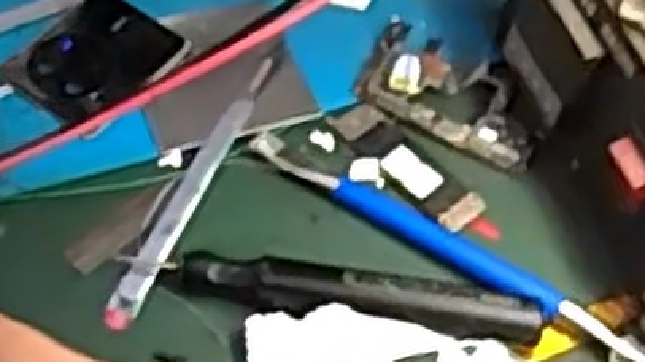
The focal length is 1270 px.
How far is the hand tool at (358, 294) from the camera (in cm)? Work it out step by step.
Opposite edges: (164, 269), (547, 321)
Actual size across the line of sight: about 13.6 cm
Apparent size = sqrt((547 - 164)^2 + (321 - 269)^2) = 387 px
Distance = focal length * actual size / apparent size = 1270 * 13.6 / 387 = 44.6 cm
